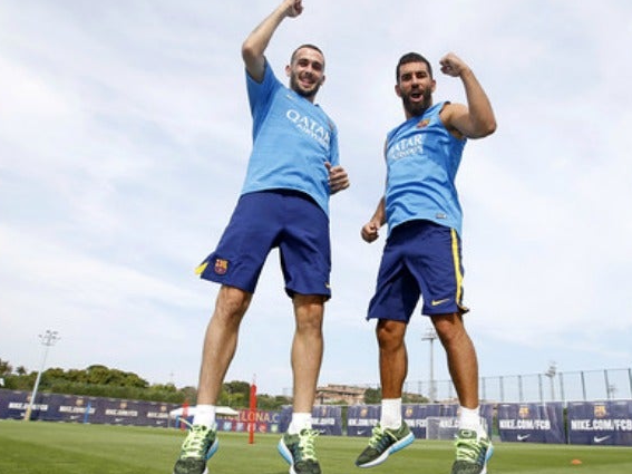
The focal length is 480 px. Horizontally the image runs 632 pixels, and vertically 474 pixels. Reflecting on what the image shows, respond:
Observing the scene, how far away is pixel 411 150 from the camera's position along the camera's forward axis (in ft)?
10.1

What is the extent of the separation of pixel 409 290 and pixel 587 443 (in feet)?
75.5

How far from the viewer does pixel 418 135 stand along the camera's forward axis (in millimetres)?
3062

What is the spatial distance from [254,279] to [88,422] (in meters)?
35.6

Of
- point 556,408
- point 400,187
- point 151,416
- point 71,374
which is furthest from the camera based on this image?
point 71,374

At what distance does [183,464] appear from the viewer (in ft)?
6.48

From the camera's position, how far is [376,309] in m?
2.89

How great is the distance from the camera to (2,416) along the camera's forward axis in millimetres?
30901

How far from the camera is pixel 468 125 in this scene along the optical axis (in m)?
2.81

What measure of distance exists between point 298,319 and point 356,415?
29.7 metres

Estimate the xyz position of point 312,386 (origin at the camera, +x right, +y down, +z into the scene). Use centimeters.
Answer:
(-1, 76, 247)

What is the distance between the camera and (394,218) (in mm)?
2934

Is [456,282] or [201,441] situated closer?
[201,441]

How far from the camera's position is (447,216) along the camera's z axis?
2.80 m

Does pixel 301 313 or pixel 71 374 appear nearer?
pixel 301 313

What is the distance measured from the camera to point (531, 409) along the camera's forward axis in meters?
23.1

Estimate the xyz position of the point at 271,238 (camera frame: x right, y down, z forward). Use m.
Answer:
(-0.23, 0.01, 2.51)

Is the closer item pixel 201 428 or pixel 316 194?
pixel 201 428

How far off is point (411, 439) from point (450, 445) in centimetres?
1056

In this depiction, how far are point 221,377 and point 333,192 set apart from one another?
1.27m

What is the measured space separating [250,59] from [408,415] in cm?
2787

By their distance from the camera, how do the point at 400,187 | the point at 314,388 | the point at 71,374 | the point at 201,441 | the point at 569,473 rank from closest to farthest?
the point at 201,441 < the point at 314,388 < the point at 400,187 < the point at 569,473 < the point at 71,374

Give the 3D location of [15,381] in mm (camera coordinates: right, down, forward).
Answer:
(-22718, 10963, 37825)
